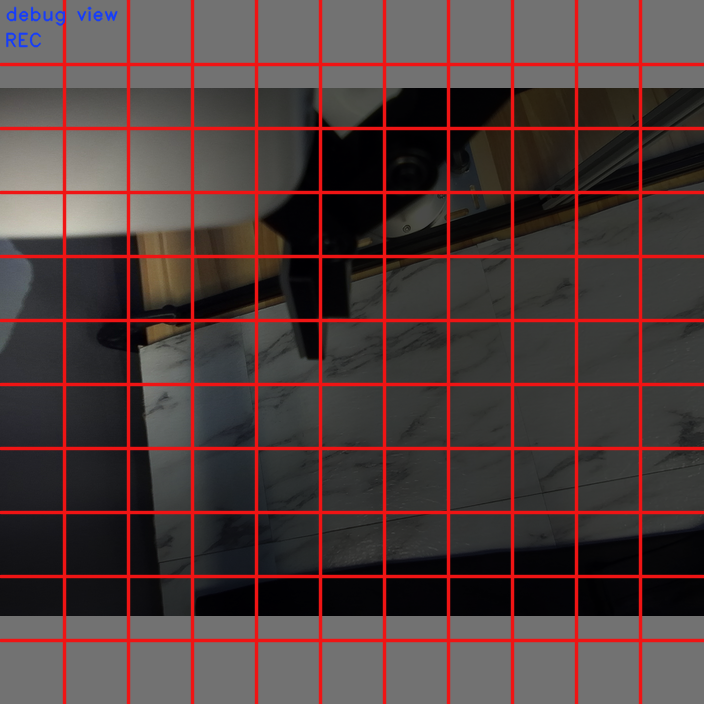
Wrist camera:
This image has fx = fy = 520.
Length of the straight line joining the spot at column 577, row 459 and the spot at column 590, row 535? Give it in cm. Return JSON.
{"estimate_cm": 7.3}

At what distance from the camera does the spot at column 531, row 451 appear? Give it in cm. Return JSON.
{"estimate_cm": 52.0}

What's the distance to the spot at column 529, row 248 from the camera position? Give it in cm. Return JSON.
{"estimate_cm": 55.4}

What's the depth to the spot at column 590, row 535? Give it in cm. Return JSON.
{"estimate_cm": 49.0}

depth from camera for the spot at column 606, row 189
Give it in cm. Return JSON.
{"estimate_cm": 53.1}

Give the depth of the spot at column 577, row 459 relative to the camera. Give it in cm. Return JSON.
{"estimate_cm": 50.5}

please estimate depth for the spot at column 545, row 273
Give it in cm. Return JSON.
{"estimate_cm": 54.4}

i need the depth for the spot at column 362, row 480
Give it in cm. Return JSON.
{"estimate_cm": 57.3}

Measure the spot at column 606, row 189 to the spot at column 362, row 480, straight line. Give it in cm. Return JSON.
{"estimate_cm": 40.8}

